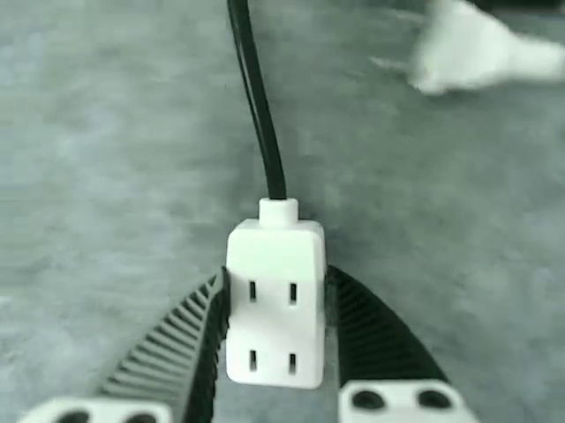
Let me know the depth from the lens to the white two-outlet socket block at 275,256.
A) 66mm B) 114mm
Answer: B
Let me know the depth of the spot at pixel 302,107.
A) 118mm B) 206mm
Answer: A
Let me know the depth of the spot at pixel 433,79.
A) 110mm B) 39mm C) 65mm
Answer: A
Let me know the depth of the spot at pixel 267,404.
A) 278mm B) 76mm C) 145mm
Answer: C
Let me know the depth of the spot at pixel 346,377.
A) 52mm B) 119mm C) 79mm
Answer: C
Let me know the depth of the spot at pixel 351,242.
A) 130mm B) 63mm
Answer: A
